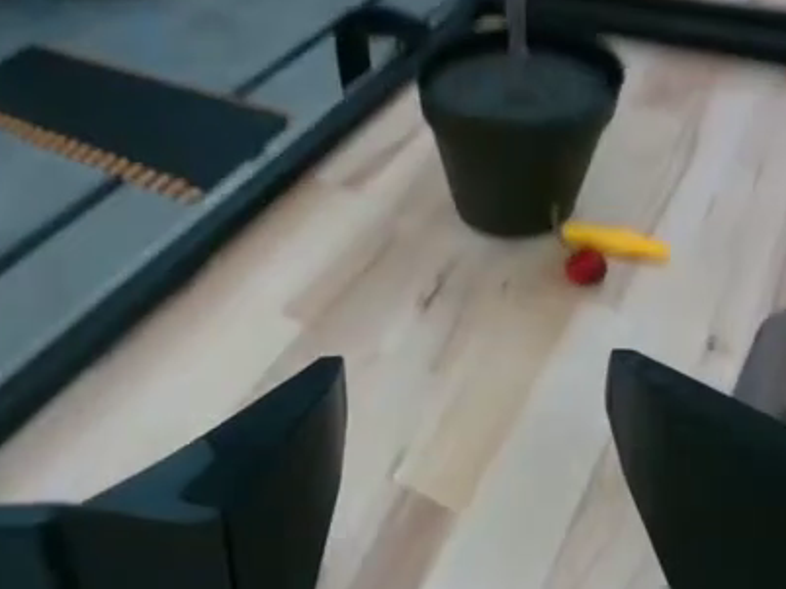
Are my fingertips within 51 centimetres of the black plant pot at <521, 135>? yes
